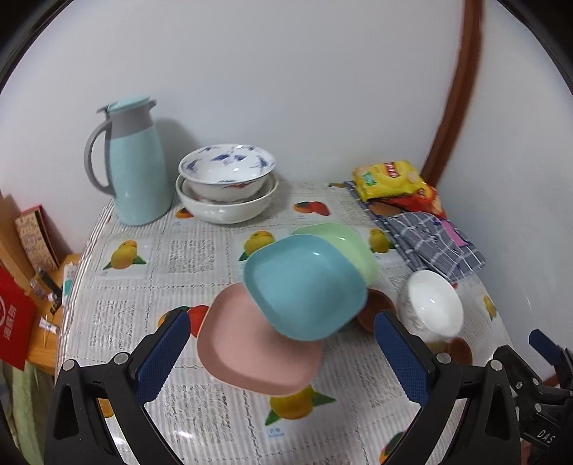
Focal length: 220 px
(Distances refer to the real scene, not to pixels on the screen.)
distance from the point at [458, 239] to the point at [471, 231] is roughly 0.173 m
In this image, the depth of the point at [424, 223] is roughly 0.433 m.
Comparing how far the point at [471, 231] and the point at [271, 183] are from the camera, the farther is the point at [471, 231].
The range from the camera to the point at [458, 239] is 0.435 m.
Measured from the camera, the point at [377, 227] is 0.459 m away.
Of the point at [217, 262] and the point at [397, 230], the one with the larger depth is the point at [397, 230].
